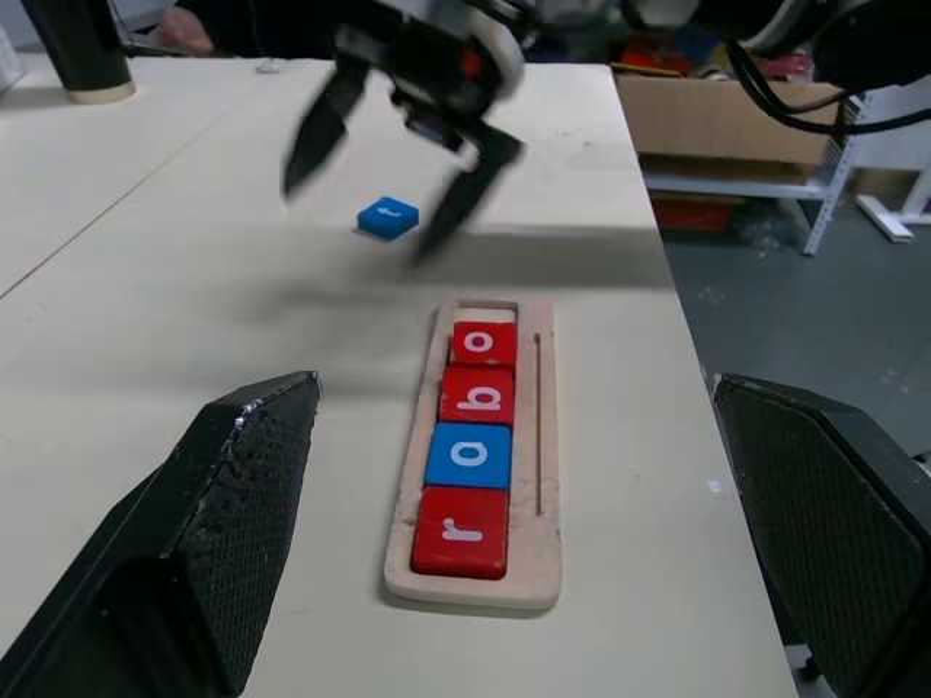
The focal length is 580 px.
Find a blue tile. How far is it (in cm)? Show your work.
Position in the image: (387, 218)
Opposite edges: (357, 218), (418, 218)
Size in pixels = 418 - 357 = 61 px
Physical size ≈ 4.0 cm
Distance = focal length × physical size / size in pixels = 580 × 4.0 / 61 = 38.0 cm
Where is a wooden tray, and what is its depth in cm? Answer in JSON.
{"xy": [549, 438], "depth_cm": 23.9}
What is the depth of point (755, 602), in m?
0.189
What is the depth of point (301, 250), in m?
0.358
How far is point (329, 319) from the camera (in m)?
0.304
